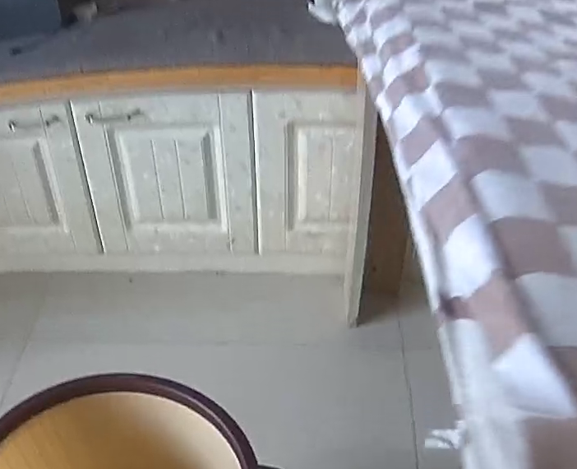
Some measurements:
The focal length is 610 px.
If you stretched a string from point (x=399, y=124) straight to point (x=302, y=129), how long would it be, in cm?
It comes to 75.3 cm.
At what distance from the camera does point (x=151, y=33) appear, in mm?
Roughly 1153 mm from the viewpoint.
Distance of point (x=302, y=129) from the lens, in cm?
Around 114.4 cm.
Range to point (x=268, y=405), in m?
Roughly 1.077 m from the viewpoint.
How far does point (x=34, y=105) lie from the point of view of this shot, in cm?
110.0 cm, roughly.
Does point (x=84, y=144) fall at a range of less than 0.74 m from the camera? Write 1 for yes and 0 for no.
0
